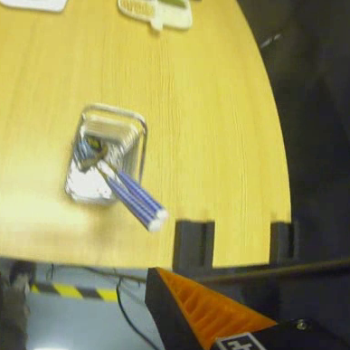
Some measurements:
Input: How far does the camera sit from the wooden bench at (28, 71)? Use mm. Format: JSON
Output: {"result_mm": 369}
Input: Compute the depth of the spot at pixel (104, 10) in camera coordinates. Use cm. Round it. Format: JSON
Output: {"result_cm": 46}
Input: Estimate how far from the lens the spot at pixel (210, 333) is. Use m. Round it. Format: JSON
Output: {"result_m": 0.09}
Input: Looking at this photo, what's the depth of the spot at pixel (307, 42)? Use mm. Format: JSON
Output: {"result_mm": 534}
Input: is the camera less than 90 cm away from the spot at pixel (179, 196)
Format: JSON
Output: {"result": true}
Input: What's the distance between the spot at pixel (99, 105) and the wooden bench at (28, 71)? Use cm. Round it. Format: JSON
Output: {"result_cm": 13}
